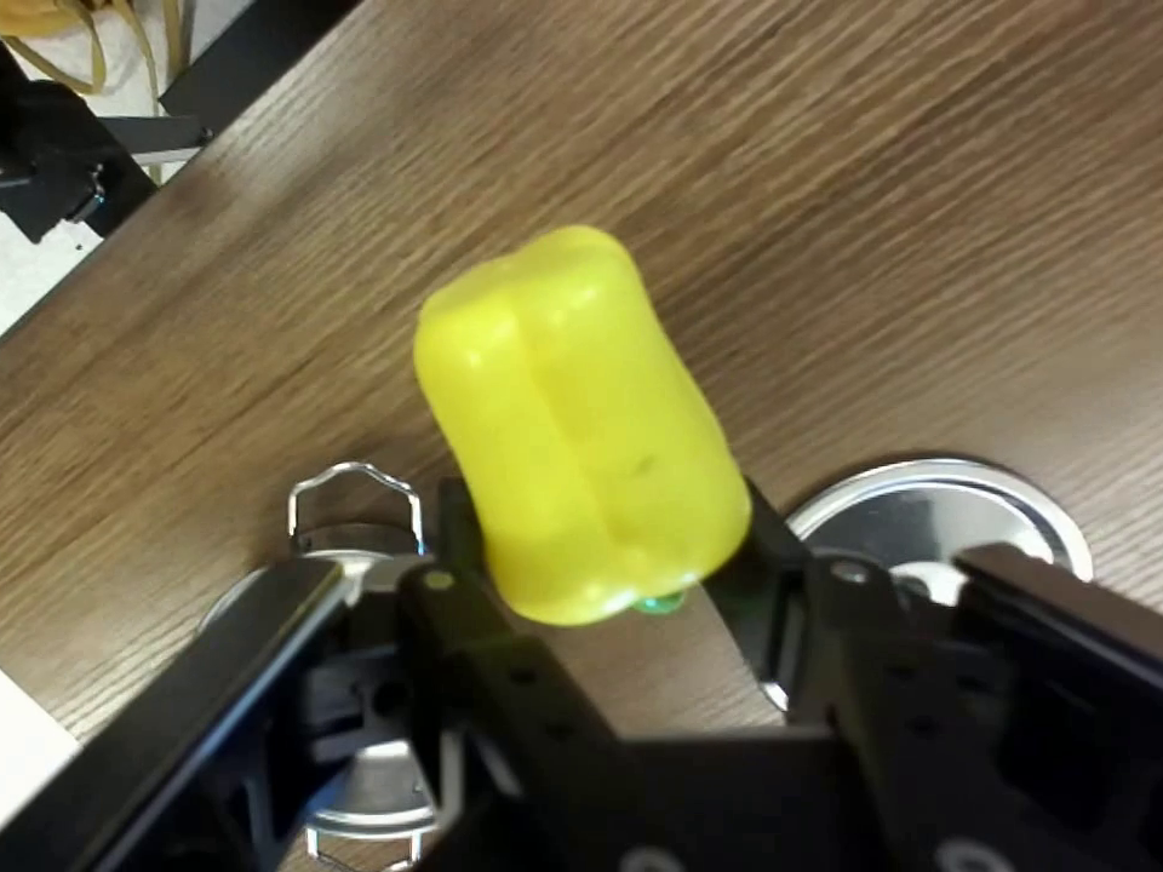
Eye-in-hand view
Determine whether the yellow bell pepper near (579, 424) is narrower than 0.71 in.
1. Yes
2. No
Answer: 2. No
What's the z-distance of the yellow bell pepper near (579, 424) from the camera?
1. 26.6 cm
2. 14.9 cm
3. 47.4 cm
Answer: 2. 14.9 cm
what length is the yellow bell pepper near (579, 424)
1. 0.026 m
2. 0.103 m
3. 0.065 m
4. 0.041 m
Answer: 3. 0.065 m
